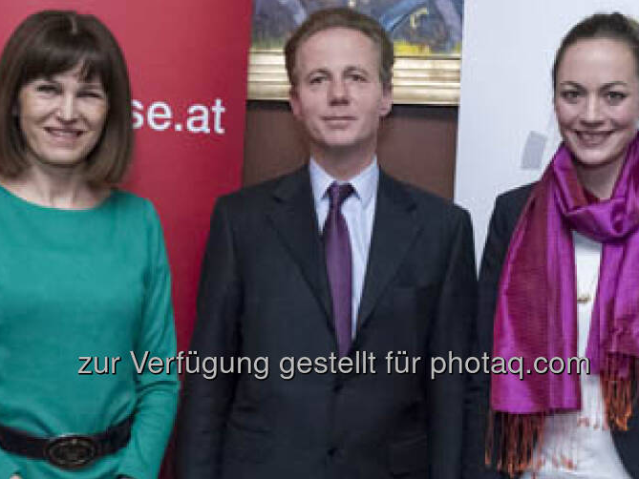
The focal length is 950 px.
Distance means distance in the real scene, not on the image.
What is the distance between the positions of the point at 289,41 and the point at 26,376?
0.85m

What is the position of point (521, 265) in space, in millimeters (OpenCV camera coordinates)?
(406, 53, 1896)

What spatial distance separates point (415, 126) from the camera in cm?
264

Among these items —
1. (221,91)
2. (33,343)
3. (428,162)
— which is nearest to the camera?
(33,343)

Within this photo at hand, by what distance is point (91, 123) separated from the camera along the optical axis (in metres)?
1.85

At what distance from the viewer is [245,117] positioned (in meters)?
2.58

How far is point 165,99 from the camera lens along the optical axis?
2201 millimetres

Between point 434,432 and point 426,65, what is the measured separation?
112 cm

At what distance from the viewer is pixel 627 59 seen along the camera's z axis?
186 cm

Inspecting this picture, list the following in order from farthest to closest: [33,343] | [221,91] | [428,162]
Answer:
[428,162] → [221,91] → [33,343]

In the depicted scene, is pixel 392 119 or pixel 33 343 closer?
pixel 33 343

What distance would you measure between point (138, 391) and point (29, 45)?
69 cm

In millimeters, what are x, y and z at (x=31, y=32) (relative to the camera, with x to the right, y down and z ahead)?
(-544, -389, 1840)

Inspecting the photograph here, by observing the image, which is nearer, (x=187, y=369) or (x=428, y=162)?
(x=187, y=369)

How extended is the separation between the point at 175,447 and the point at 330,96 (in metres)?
0.84

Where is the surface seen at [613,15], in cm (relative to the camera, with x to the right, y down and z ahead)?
(59, -45, 193)

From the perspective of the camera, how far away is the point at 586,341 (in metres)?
1.84

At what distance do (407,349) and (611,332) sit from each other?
15.3 inches

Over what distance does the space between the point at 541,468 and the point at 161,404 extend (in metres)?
0.75

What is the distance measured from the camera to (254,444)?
6.01ft

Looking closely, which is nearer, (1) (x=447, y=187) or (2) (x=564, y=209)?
(2) (x=564, y=209)

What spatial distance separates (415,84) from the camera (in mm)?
2599

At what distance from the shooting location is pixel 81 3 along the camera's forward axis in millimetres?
2166
